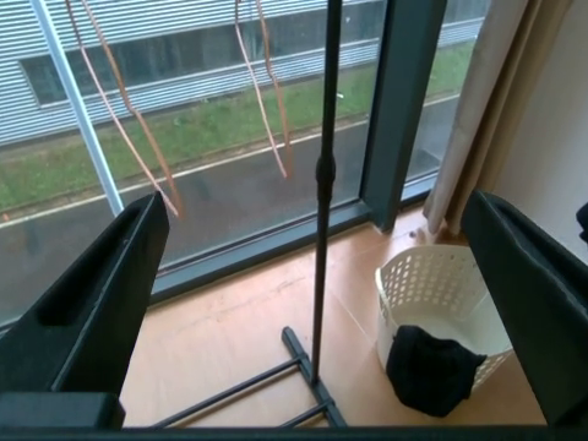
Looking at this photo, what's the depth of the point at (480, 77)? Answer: Approximately 1.190 m.
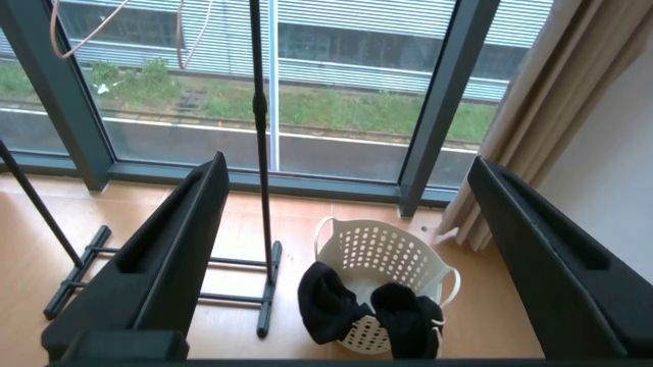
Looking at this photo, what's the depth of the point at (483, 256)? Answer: Approximately 1.411 m.
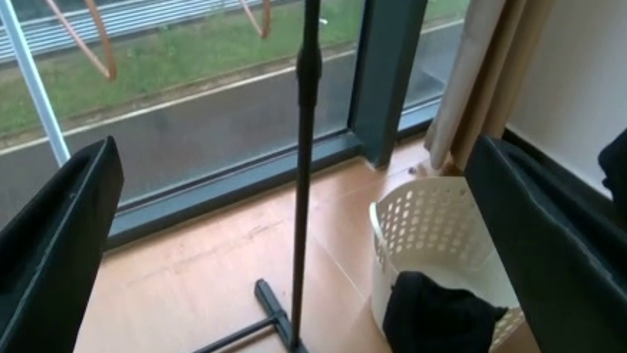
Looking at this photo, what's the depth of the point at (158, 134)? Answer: Approximately 1.188 m.
